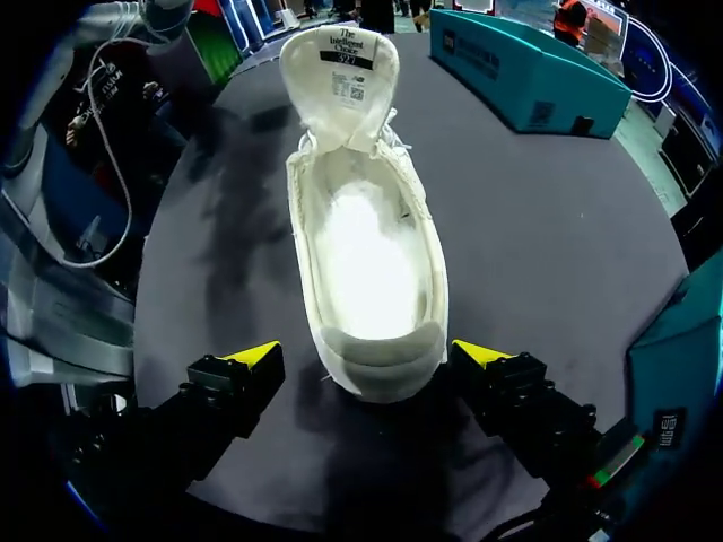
**Question:** Based on this photo, what's the distance between the spot at pixel 255,202 and the spot at pixel 255,138?
1) 27.5 centimeters
2) 83.0 centimeters
3) 15.8 centimeters
4) 47.7 centimeters
**Answer:** 3

**Question:** From where this photo was taken, how far away is the spot at pixel 185,218?
1) 28.5 centimeters
2) 16.5 centimeters
**Answer:** 1

**Question:** Which is at a greater distance from the camera, the spot at pixel 476,343 or the spot at pixel 244,253?
1) the spot at pixel 244,253
2) the spot at pixel 476,343
**Answer:** 1

**Question:** Camera distance of the spot at pixel 255,138?
1) 33.5 centimeters
2) 18.8 centimeters
3) 10.6 centimeters
4) 5.9 centimeters
**Answer:** 1

**Question:** Can you tell how far the spot at pixel 255,202 is from the camera?
1) 26.7 centimeters
2) 14.2 centimeters
3) 4.0 centimeters
4) 7.6 centimeters
**Answer:** 1

**Question:** Estimate, in the real 3D scene, the distance from the spot at pixel 185,218 to the spot at pixel 476,343.
1) 85.2 centimeters
2) 180.9 centimeters
3) 384.0 centimeters
4) 40.1 centimeters
**Answer:** 4

